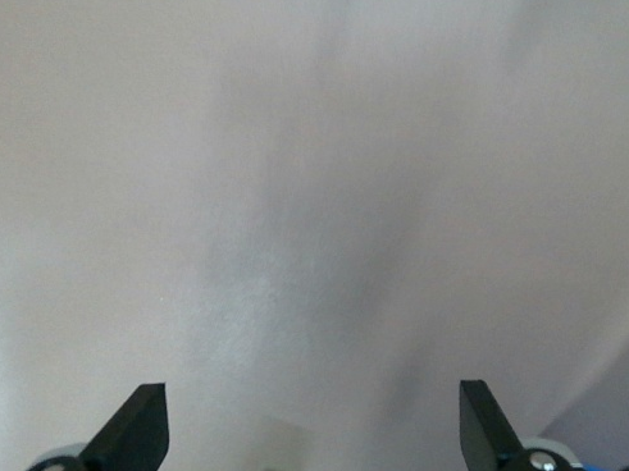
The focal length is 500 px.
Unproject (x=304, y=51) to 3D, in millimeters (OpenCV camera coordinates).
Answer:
(-5, -99, 263)

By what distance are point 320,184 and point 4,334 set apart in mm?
247

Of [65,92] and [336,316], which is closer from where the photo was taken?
[65,92]

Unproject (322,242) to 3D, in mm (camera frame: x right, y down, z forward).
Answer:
(5, 4, 307)

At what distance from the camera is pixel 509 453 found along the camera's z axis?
11.3cm

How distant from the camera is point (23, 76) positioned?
28.4cm

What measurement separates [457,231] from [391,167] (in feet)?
0.189

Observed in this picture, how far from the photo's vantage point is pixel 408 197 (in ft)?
0.954

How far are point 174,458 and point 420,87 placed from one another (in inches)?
12.75

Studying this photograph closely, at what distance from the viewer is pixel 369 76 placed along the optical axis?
26.5 cm

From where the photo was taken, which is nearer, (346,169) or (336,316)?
(346,169)

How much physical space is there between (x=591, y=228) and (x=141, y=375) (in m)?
0.314

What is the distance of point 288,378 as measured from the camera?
13.80 inches

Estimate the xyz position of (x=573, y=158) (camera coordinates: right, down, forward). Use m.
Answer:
(0.148, -0.044, 0.272)

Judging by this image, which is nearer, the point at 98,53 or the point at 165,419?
the point at 165,419

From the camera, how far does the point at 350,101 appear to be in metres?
0.272

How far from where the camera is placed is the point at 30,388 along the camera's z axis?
375 millimetres

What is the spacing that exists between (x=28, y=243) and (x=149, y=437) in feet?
0.771

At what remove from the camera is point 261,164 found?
0.291 meters

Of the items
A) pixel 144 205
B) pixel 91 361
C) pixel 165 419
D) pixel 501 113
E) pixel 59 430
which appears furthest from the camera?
pixel 59 430

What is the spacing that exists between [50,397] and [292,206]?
0.773ft

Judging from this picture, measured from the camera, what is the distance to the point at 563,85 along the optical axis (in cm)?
25.7

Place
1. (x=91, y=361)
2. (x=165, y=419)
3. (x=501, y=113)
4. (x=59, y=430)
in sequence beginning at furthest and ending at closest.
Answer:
(x=59, y=430), (x=91, y=361), (x=501, y=113), (x=165, y=419)
